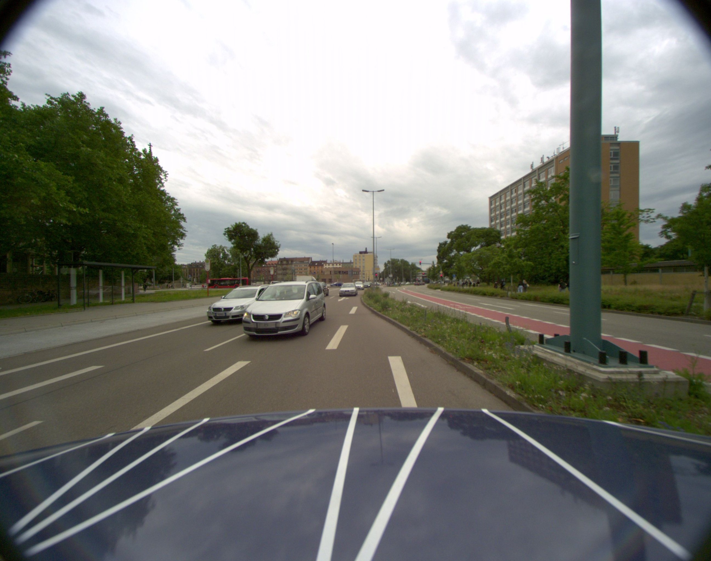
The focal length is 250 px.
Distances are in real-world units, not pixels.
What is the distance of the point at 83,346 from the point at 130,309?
880 cm

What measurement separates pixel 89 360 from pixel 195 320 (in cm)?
674

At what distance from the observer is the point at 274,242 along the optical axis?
4269 centimetres

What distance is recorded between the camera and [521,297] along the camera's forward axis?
21.9m

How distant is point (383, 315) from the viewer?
34.8ft

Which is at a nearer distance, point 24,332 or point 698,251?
point 24,332

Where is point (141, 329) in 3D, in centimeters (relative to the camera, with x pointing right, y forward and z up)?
(-870, 1006, -186)

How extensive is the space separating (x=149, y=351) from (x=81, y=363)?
3.99 feet

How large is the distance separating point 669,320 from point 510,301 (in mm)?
11937

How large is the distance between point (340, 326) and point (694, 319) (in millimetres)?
15225

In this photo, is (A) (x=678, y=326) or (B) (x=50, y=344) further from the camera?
(A) (x=678, y=326)

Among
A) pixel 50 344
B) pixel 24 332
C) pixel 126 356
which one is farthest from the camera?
pixel 24 332

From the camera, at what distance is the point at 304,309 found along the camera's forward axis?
740cm

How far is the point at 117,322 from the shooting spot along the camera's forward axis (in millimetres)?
11481

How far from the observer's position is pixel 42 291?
20421mm

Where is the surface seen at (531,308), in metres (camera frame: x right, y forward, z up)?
(11.83, 16.91, -1.69)

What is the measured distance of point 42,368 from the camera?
552 cm

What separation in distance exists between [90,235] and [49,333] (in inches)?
764

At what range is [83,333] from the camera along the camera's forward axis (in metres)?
9.14

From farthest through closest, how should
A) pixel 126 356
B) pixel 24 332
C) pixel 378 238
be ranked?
pixel 378 238
pixel 24 332
pixel 126 356

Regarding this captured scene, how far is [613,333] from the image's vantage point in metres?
8.27

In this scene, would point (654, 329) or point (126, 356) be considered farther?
point (654, 329)

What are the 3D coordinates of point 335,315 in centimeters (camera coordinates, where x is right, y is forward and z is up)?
(-107, 1215, -157)
